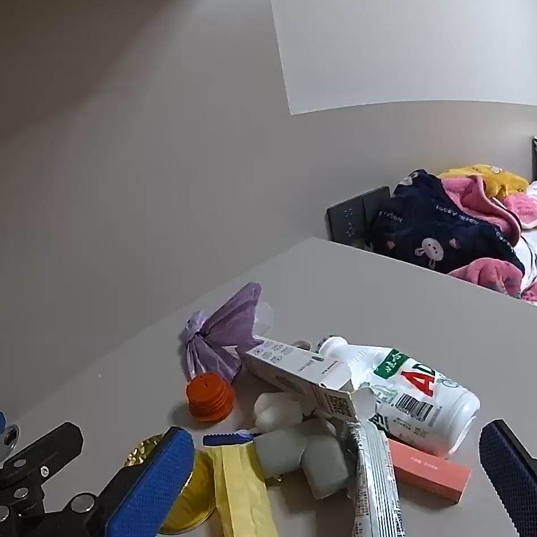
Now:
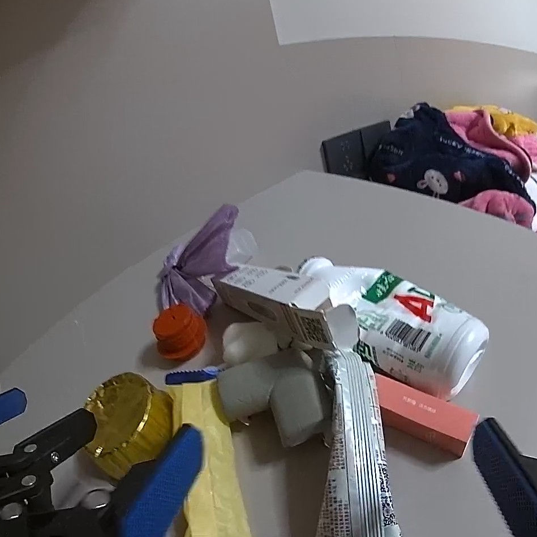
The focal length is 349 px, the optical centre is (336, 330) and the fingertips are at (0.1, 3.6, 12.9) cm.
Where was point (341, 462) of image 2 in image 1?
[365, 510]
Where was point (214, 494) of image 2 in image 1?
out of view
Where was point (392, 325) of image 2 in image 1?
[401, 398]
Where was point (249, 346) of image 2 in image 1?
[279, 415]
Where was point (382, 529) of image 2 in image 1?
out of view
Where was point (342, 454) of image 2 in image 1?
[366, 504]
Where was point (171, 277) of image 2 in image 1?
[196, 343]
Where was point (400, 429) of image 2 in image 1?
[410, 483]
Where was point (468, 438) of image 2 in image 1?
[464, 487]
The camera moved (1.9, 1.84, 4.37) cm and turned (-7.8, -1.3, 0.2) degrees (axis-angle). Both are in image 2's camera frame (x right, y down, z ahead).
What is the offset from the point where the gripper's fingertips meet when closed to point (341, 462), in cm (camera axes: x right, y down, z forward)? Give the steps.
In image 1: (365, 510)
Lens distortion: too large to triangulate
Depth by eye ≈ 14.9 cm
Right of the camera ≈ 0.2 cm
Down from the camera ≈ 5.9 cm
Offset = (right, down, depth) − fingertips = (0.2, 5.9, 14.9) − (0.1, 3.6, 12.9) = (0.1, 2.3, 2.0) cm
Would the fingertips close on that exact spot? no
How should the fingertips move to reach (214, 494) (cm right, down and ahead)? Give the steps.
In image 1: out of view, so can't triangulate
Depth by eye ≈ 15.9 cm
Right of the camera ≈ -6.3 cm
Down from the camera ≈ 8.5 cm
Offset = (right, down, depth) − fingertips = (-6.3, 8.5, 15.9) − (0.1, 3.6, 12.9) = (-6.4, 4.9, 3.0) cm
Would the fingertips close on that exact spot? no
